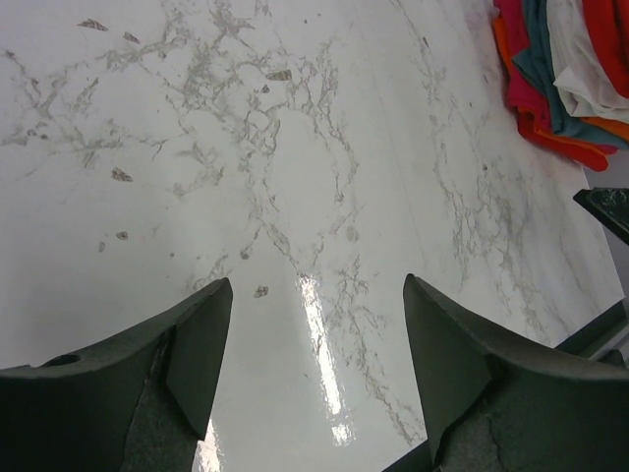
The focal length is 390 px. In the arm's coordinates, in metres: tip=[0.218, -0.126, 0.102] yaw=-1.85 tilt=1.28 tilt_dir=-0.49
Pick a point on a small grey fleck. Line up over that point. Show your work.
Small grey fleck: pixel (262, 290)
Spot straight below the gripper: (221, 314)
Gap right in the picture ≈ 0.026 m
Gap up in the picture ≈ 0.017 m
Picture right, in the arm's axes = (cos(yaw), sin(yaw)) = (cos(-1.85), sin(-1.85)) = (-0.276, -0.961)
Picture up, in the arm's axes = (-sin(yaw), cos(yaw)) = (0.961, -0.276)
Move = gap right · picture right + gap up · picture up = 0.026 · (-0.276, -0.961) + 0.017 · (0.961, -0.276) = (0.009, -0.030) m
New position = tip + move = (0.218, -0.126) + (0.009, -0.030) = (0.227, -0.156) m
Distance to move = √(0.009² + (-0.030)²) = 0.031 m
Lined up before the move (within 0.02 m)? 0.031 ≥ 0.02, so no
